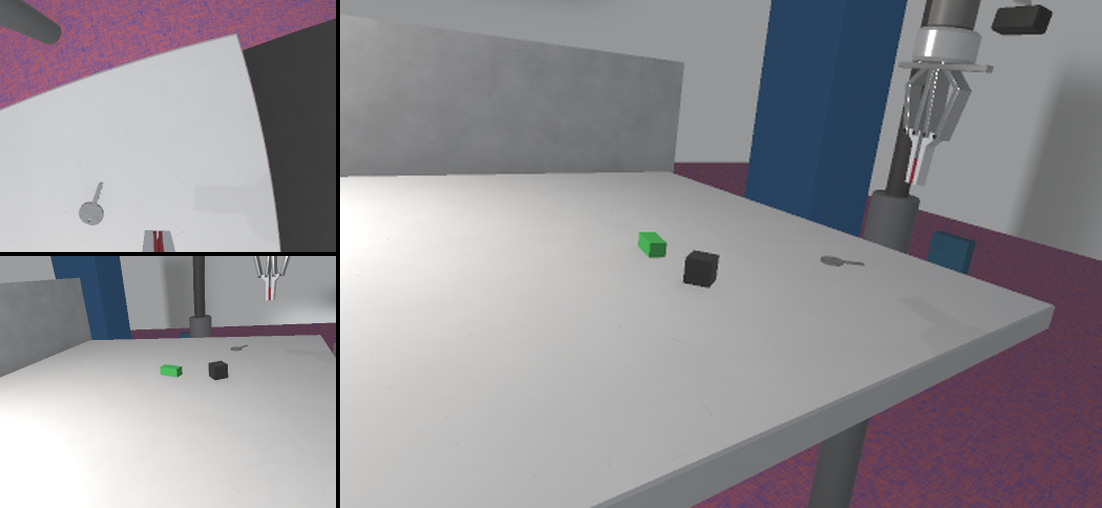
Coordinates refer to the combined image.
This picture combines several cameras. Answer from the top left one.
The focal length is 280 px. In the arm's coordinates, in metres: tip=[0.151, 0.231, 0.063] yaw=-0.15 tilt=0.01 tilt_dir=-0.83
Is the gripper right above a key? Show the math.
Key: at (92, 210)
Spot straight below the gripper: (153, 183)
Error right in the image ≈ -0.065 m
Error up in the image ≈ -0.034 m
Image right, in the arm's axes = (cos(yaw), sin(yaw)) = (cos(-0.15), sin(-0.15)) = (0.989, -0.149)
Image up, in the arm's axes = (-sin(yaw), cos(yaw)) = (0.149, 0.989)
Move = error right × image right + error up × image up = -0.065 × (0.989, -0.149) + (-0.034) × (0.149, 0.989) = (-0.069, -0.024) m
Goal = tip + move = (0.151, 0.231) + (-0.069, -0.024) = (0.082, 0.207) m
Distance to move = √((-0.069)² + (-0.024)²) = 0.073 m
Lined up (within 0.02 m)? 0.073 ≥ 0.02, so no
